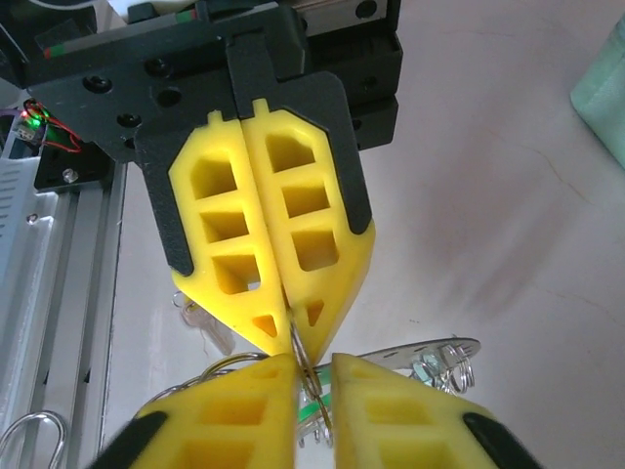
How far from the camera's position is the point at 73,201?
362mm

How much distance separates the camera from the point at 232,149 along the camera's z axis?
3.67 inches

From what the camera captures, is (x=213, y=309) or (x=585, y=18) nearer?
(x=213, y=309)

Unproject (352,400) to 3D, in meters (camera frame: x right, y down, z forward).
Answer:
(0.007, 0.030, 0.068)

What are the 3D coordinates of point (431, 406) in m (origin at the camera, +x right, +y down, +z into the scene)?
(0.021, 0.030, 0.066)

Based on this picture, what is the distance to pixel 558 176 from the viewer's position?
365 millimetres

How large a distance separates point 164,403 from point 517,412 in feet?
0.871

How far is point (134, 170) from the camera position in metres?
0.377

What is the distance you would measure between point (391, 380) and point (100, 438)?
25.9cm

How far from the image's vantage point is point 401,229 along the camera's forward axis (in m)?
0.335

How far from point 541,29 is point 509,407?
48.7 cm

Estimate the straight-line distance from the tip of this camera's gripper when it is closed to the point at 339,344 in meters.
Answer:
0.195

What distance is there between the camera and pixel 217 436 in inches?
2.30

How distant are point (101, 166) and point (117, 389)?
0.694 ft

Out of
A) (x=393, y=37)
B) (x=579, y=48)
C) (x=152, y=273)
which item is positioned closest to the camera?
(x=393, y=37)

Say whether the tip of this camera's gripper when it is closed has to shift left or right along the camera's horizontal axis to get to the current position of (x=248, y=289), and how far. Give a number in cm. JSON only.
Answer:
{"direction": "left", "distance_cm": 1.9}

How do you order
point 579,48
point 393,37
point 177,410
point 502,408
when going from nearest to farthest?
point 177,410
point 393,37
point 502,408
point 579,48

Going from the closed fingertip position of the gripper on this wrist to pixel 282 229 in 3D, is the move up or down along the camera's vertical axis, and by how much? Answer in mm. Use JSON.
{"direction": "up", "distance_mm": 35}

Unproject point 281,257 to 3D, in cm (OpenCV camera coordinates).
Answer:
(-0.7, 0.6, 9.4)

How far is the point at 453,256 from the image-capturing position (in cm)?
32.0

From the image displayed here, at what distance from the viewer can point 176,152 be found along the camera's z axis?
9.4 centimetres

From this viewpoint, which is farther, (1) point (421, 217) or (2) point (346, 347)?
(1) point (421, 217)

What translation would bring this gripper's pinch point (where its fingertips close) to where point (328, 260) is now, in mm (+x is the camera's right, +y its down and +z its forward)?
(3, -27, 9)

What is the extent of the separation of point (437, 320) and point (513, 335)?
2.18 inches

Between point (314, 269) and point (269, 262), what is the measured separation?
14 millimetres

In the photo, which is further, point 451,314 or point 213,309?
point 451,314

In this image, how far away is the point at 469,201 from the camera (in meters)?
0.350
